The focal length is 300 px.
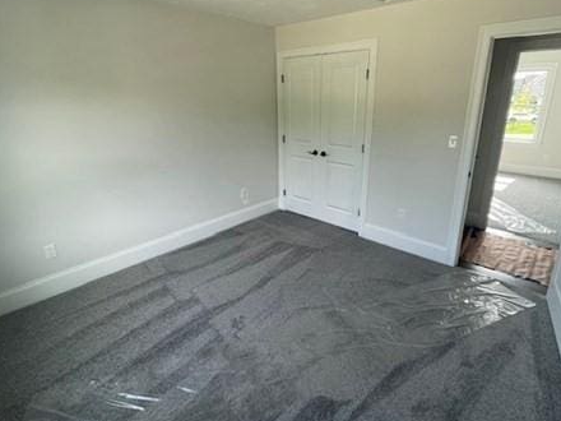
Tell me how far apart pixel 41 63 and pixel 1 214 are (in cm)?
111

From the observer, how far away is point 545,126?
18.8ft

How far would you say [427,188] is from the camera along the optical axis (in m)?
2.80

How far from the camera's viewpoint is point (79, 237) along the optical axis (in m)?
2.63

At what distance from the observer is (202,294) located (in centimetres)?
254

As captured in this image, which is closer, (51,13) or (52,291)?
(51,13)

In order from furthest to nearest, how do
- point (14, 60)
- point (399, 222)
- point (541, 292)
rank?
point (399, 222) → point (541, 292) → point (14, 60)

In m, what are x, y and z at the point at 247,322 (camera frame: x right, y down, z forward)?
(-0.22, 0.77, 2.22)

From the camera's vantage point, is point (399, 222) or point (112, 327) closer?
point (112, 327)

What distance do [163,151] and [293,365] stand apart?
219 centimetres

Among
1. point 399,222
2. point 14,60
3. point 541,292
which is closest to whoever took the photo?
point 14,60

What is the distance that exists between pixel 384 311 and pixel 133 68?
2.84 meters

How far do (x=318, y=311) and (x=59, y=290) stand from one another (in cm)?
209

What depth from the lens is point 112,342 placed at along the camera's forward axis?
6.87 feet

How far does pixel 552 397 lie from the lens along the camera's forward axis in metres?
1.61

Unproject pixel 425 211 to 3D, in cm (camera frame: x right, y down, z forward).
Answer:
(143, -1, 287)

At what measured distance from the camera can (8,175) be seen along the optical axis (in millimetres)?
2190

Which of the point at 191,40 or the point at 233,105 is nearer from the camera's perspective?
the point at 191,40

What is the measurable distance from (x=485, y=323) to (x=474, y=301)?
237 mm

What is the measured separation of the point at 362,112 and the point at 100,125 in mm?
2454

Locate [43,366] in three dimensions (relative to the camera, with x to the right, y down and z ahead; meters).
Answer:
(-1.39, 0.91, 1.94)

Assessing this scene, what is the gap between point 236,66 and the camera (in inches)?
127

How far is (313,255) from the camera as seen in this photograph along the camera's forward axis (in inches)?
121
